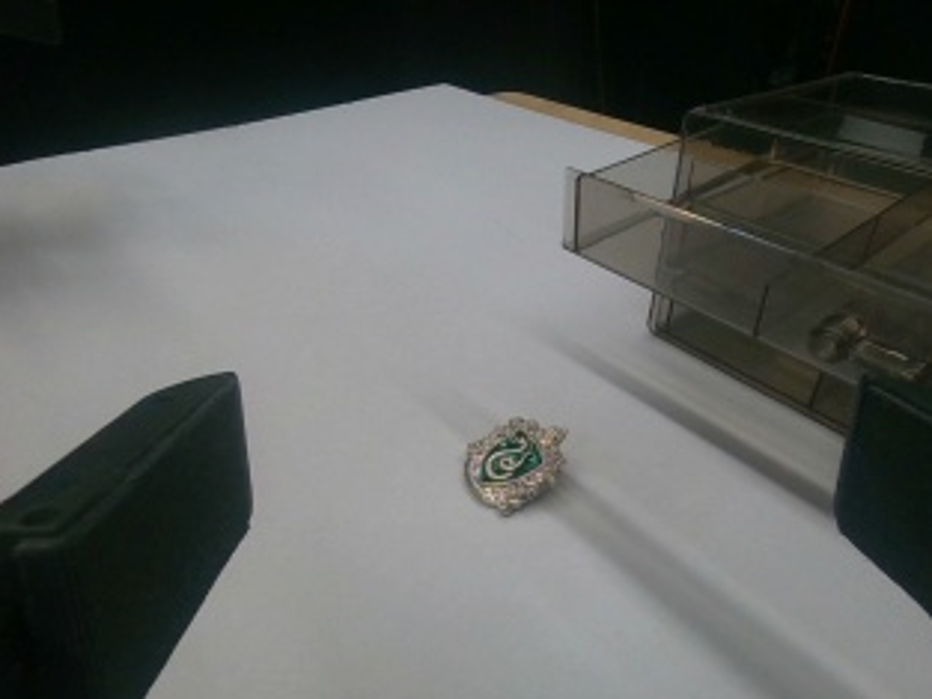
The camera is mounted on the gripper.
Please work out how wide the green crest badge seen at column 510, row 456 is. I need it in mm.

Roughly 38 mm.

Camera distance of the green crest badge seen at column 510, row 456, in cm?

Around 22.9 cm.

